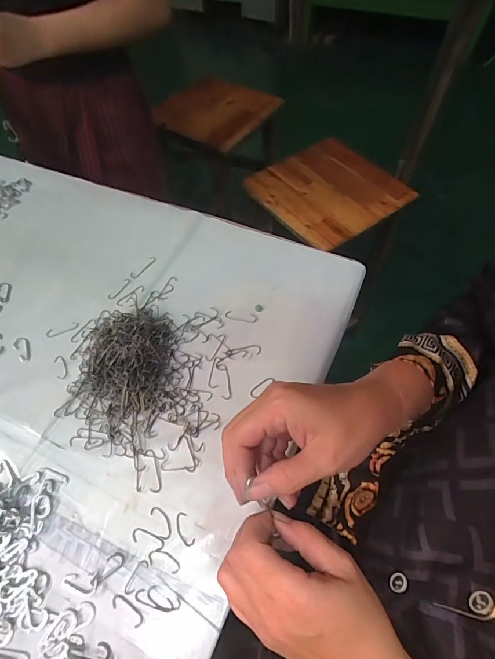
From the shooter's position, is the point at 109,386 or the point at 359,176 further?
the point at 359,176

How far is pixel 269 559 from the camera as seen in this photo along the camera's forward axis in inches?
8.45

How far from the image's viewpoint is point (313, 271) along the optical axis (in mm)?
541

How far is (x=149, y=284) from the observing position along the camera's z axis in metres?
0.521

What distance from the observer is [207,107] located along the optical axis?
1.085 m

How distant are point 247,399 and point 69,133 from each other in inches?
25.27

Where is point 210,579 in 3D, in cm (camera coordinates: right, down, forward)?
(-3.5, 23.4, 32.6)

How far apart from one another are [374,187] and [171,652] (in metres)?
0.932

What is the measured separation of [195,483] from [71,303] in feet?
1.012

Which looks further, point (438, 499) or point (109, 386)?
point (109, 386)

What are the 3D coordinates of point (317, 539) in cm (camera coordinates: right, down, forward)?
(4.7, 14.3, 24.1)

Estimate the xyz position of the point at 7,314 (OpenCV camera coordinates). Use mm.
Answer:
(-333, -20, 499)

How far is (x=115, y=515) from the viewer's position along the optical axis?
0.358 metres

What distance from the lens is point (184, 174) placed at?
1371 millimetres

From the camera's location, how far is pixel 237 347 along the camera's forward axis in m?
0.464

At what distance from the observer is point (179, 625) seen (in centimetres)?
30.8

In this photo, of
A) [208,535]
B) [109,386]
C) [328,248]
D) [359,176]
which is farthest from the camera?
[359,176]

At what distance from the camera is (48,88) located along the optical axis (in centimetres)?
66.6

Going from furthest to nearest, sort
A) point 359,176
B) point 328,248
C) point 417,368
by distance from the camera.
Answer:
point 359,176
point 328,248
point 417,368

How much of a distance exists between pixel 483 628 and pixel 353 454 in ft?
0.367

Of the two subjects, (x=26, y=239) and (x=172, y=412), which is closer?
(x=172, y=412)

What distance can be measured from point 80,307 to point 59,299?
3.8cm

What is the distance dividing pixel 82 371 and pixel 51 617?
0.241 metres
